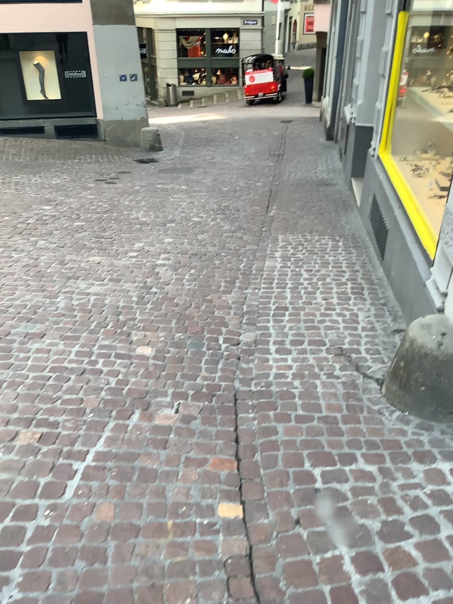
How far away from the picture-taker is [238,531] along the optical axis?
1.82m

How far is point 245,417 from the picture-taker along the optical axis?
8.11ft

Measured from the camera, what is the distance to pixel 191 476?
208 cm

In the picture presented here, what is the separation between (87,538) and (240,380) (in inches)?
48.5

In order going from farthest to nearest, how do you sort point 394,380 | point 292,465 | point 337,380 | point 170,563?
point 337,380, point 394,380, point 292,465, point 170,563

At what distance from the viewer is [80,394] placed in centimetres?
261

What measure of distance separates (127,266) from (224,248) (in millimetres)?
1010

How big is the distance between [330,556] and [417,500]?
1.46 ft

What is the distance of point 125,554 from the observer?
1.72 meters

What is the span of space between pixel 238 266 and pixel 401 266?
1458mm

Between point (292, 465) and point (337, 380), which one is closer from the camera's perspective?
point (292, 465)

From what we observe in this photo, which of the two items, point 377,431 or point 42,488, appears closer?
point 42,488

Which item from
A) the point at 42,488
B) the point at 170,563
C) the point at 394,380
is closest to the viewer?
the point at 170,563

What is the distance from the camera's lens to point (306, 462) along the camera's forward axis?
215cm

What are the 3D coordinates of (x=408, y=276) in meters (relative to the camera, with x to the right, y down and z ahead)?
(1.23, -0.13, 3.38)

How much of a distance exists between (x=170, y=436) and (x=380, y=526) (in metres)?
0.97

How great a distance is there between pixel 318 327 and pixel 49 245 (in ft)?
9.46

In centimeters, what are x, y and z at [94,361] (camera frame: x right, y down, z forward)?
(-76, 38, 293)

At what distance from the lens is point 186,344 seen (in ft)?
10.4

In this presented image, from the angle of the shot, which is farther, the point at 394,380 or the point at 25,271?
the point at 25,271

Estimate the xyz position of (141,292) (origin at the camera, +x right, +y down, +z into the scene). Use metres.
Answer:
(-0.65, -0.02, 3.91)

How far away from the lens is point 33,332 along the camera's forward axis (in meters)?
3.24

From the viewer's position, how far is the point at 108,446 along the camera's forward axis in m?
2.24
